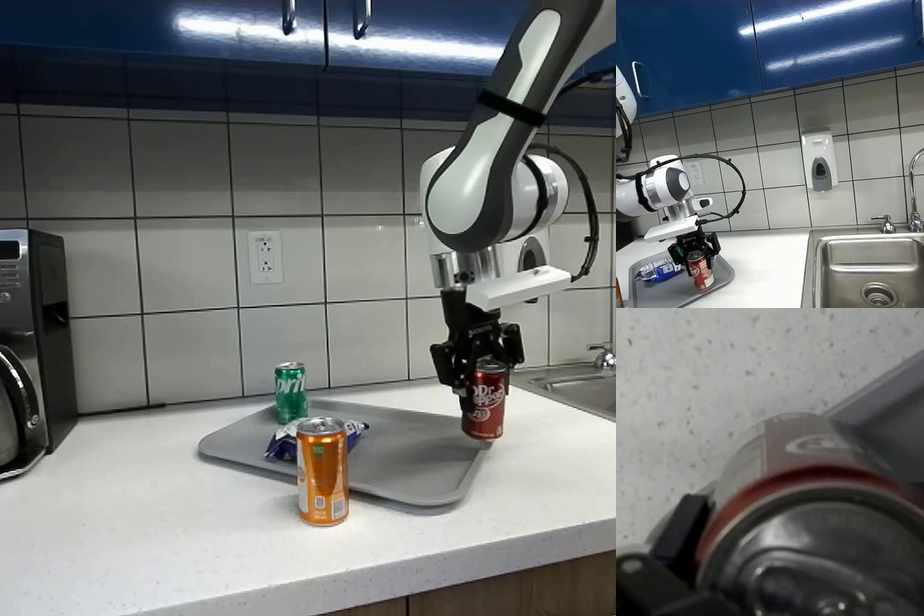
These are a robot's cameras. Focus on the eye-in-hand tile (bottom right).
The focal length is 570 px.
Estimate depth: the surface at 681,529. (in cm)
13.6cm.
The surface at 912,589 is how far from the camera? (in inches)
5.0in.
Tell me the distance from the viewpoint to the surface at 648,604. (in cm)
10.6cm.
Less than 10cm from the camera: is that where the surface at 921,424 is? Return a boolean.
False
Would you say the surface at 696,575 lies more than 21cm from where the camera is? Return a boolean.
False
